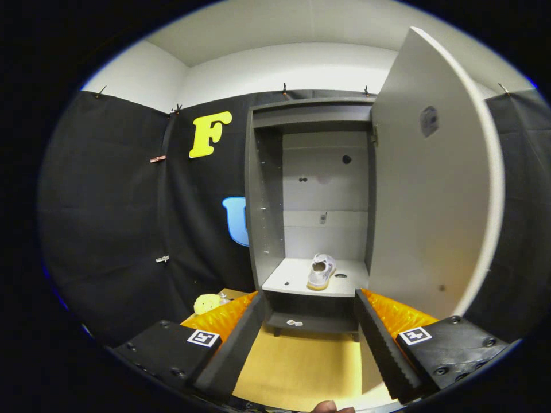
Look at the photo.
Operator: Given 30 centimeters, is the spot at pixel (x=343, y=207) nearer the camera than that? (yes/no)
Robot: No.
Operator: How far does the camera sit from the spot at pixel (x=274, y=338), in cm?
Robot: ~61.1 centimeters.
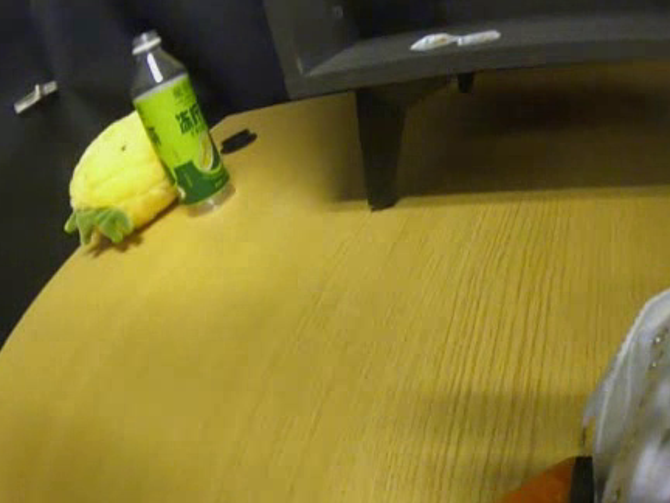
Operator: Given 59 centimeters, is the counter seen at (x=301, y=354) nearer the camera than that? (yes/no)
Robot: Yes.
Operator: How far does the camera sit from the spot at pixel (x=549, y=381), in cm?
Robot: ~23.1 centimeters.
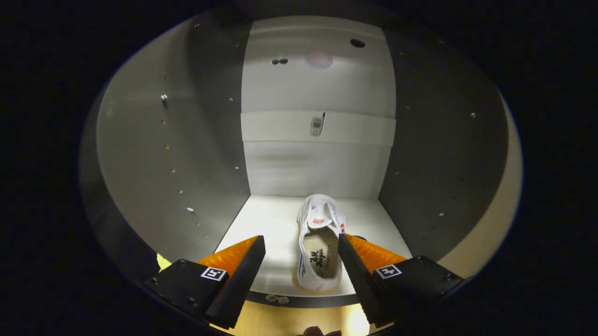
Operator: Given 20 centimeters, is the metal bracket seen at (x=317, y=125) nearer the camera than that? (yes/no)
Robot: No.
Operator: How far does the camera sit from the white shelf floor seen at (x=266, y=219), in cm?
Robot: ~28.7 centimeters.
